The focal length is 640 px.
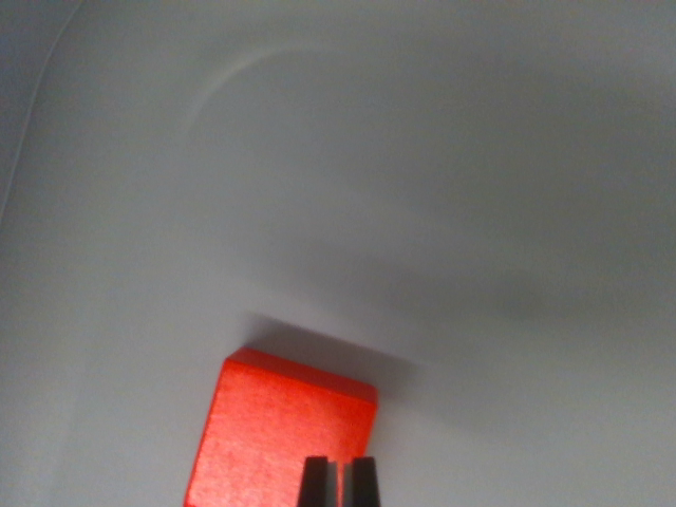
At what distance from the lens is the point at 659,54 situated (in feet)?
0.62

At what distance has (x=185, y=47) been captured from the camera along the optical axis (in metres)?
0.20

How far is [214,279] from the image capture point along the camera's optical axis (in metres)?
0.20

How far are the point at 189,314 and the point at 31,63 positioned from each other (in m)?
0.09

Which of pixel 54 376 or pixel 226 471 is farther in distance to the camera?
pixel 54 376

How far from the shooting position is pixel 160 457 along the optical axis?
0.20m

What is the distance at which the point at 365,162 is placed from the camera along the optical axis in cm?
19.6

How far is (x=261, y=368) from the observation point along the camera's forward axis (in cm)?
18.0

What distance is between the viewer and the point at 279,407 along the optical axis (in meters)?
0.18

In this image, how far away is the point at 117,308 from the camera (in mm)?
201

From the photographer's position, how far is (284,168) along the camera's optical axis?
19.7 cm

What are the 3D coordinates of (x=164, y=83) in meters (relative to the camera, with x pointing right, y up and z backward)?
(-0.054, 0.054, -0.198)

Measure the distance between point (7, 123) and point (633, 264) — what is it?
0.629ft

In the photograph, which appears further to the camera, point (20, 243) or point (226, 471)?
point (20, 243)

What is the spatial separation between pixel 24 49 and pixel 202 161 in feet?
0.20

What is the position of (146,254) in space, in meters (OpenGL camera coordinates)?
(-0.061, 0.002, -0.200)

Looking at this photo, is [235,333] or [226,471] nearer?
[226,471]

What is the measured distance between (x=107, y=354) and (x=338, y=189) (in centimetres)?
8.8

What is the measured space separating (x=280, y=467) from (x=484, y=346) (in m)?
0.07

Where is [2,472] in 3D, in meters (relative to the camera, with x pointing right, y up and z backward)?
(-0.106, -0.066, -0.204)

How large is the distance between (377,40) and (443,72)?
0.02 metres
